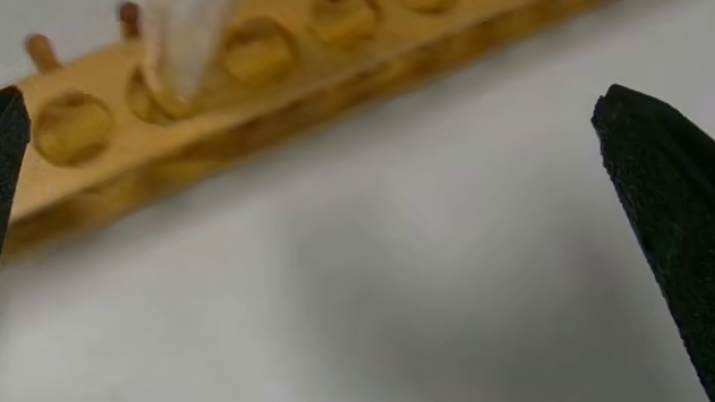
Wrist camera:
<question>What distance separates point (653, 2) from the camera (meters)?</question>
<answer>0.349 meters.</answer>
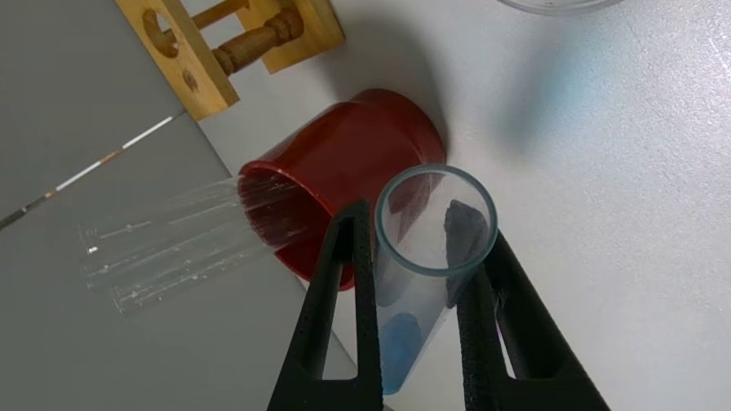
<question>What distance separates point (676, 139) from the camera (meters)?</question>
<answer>0.213 meters.</answer>
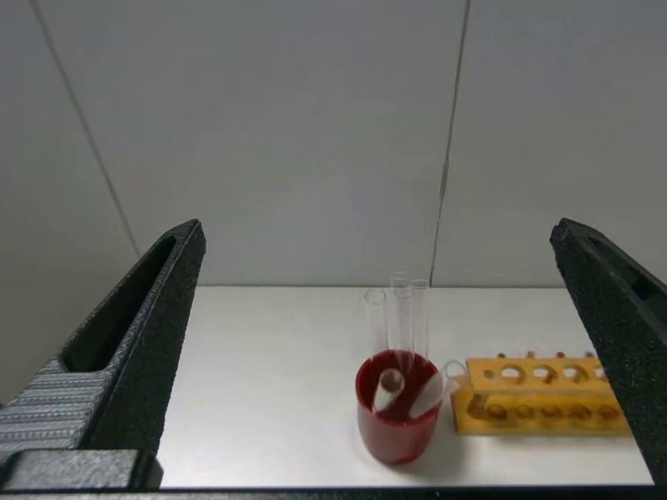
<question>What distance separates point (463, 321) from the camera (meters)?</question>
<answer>0.573 meters.</answer>
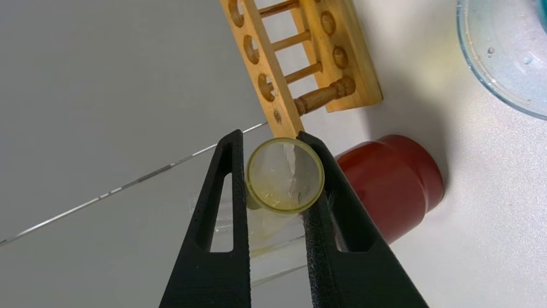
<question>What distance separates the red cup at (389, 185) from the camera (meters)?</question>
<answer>0.257 meters.</answer>
